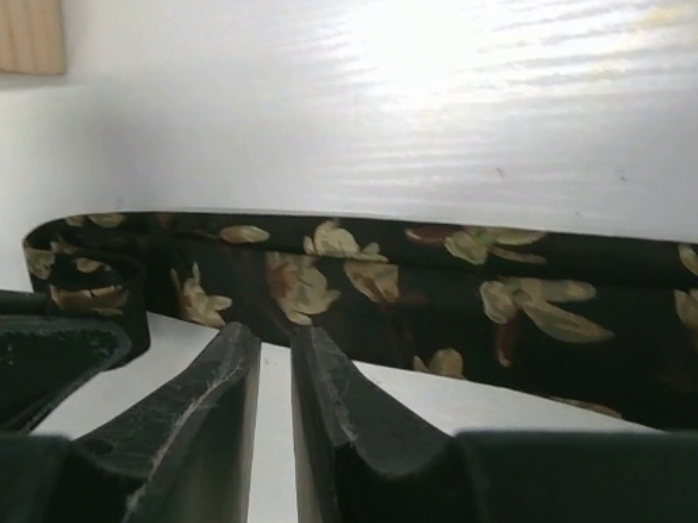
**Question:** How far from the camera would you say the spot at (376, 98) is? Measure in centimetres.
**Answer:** ~18.6 centimetres

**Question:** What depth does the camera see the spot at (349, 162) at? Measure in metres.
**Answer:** ~0.195 metres

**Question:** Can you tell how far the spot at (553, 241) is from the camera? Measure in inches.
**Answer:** ~6.7 inches

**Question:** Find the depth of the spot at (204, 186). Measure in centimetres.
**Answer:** ~22.1 centimetres

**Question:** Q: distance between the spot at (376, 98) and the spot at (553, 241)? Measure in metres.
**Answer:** ~0.066 metres

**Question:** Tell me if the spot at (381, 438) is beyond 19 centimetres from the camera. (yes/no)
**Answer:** no

